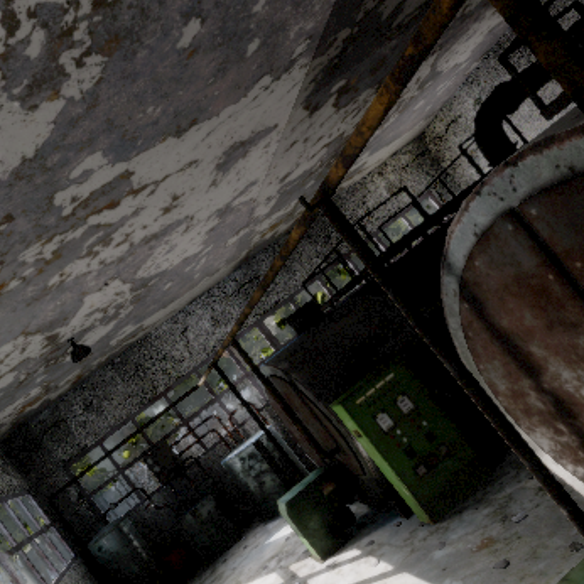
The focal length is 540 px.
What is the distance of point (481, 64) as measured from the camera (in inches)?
732

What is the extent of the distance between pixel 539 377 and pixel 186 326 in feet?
46.4

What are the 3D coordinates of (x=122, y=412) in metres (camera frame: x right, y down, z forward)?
(-5.49, 3.89, 16.35)

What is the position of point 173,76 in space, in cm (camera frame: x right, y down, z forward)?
(-143, -239, 656)

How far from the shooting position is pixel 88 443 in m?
15.8

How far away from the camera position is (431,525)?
8695mm

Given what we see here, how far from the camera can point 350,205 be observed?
20529 millimetres

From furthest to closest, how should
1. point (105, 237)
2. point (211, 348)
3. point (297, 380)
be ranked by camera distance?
point (211, 348) > point (297, 380) > point (105, 237)

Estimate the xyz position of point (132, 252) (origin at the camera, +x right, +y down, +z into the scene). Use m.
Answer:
(-3.07, -0.71, 10.14)

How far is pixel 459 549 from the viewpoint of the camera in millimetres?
7504

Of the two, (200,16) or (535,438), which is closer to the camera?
(535,438)

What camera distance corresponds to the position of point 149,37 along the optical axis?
224 inches

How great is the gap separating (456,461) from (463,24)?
965 centimetres

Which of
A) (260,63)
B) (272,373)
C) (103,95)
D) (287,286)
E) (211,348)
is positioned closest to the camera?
(103,95)

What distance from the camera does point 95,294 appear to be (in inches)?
414

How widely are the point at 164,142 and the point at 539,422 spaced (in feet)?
18.6

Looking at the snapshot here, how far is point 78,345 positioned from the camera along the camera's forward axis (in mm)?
11578

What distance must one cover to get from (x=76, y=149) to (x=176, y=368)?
467 inches

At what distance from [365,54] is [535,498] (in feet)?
25.7

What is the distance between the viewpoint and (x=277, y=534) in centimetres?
1340

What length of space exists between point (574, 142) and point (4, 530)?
11.8m

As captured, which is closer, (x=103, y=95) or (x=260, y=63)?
(x=103, y=95)
